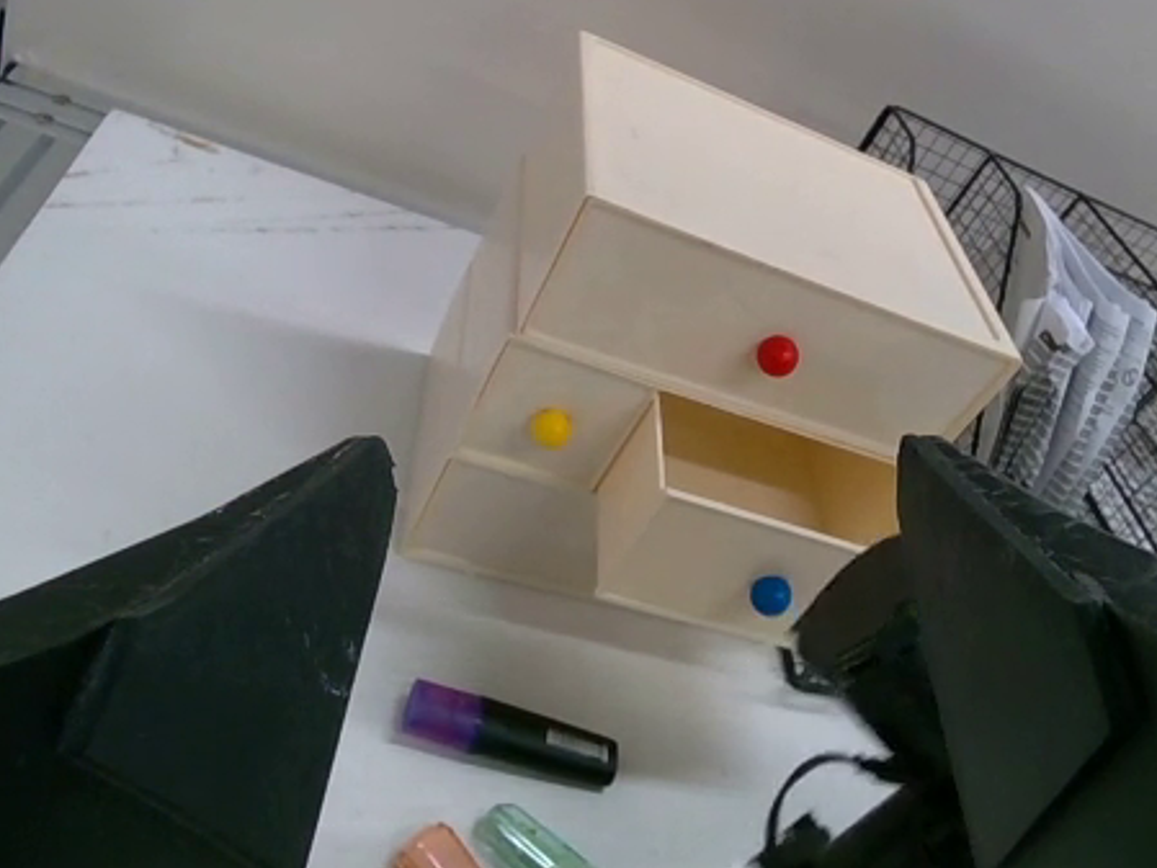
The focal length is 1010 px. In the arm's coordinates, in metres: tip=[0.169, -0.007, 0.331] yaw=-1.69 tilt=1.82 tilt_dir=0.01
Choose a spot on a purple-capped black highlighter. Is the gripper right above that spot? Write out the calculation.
Purple-capped black highlighter: at (508, 735)
Where the gripper would land: below the picture
Error right in the picture ≈ 0.078 m
Error up in the picture ≈ 0.163 m
Picture right, in the arm's axes = (cos(yaw), sin(yaw)) = (cos(-1.69), sin(-1.69)) = (-0.119, -0.993)
Picture up, in the arm's axes = (-sin(yaw), cos(yaw)) = (0.993, -0.119)
Move = error right × picture right + error up × picture up = 0.078 × (-0.119, -0.993) + 0.163 × (0.993, -0.119) = (0.153, -0.097) m
Goal = tip + move = (0.169, -0.007) + (0.153, -0.097) = (0.322, -0.104) m
Distance to move = √(0.153² + (-0.097)²) = 0.181 m
Lined up (within 0.02 m)? 0.181 ≥ 0.02, so no
